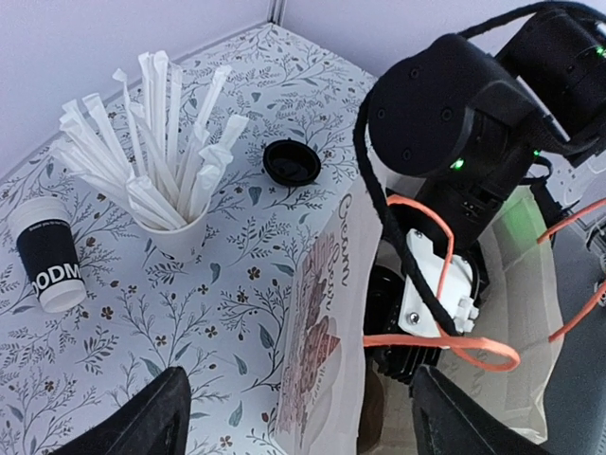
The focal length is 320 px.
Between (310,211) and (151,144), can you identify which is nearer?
(151,144)

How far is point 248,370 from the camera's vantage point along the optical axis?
34.7 centimetres

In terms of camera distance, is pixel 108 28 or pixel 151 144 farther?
pixel 108 28

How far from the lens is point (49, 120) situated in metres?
0.436

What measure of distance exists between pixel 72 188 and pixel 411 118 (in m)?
0.486

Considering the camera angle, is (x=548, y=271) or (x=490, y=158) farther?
(x=548, y=271)

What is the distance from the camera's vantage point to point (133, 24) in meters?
0.462

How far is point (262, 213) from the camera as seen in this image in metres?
0.453

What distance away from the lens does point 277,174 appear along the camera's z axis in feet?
1.514

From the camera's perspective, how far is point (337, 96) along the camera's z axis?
62.1 centimetres

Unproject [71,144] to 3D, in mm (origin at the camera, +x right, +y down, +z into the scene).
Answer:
(-175, -60, 200)

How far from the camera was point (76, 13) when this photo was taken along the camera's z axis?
35.4 centimetres

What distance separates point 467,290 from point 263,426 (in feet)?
0.905

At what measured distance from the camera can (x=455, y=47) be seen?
0.370 feet

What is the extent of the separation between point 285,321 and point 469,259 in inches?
9.63

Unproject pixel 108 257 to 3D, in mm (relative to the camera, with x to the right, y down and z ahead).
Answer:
(-254, 45, 375)

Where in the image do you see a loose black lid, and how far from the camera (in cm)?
(292,164), 50.3 cm

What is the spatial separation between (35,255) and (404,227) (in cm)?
38.7

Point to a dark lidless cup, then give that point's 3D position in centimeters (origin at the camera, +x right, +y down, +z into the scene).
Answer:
(47, 270), at (-28.5, 5.4, 28.5)
